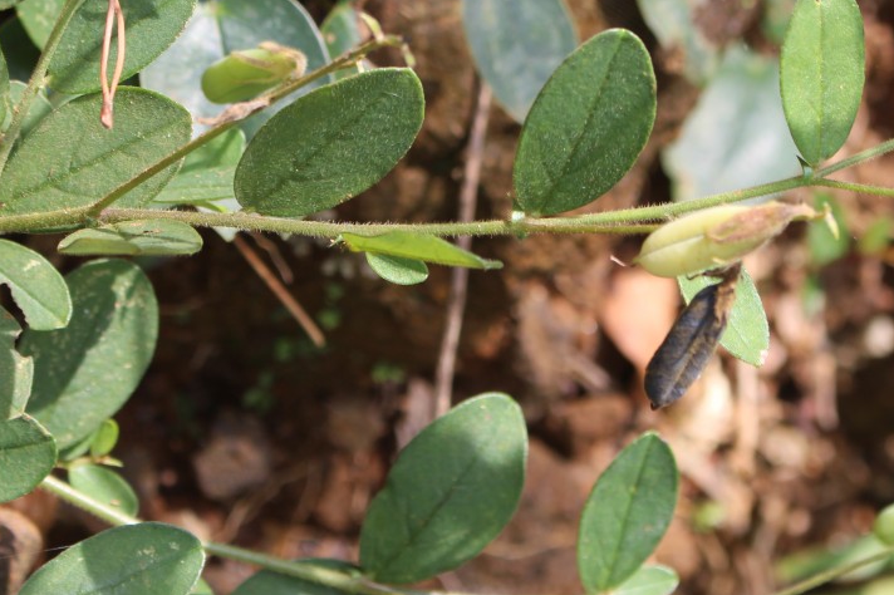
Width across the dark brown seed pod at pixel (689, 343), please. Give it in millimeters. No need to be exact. 5
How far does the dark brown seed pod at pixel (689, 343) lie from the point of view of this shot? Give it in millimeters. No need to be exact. 199
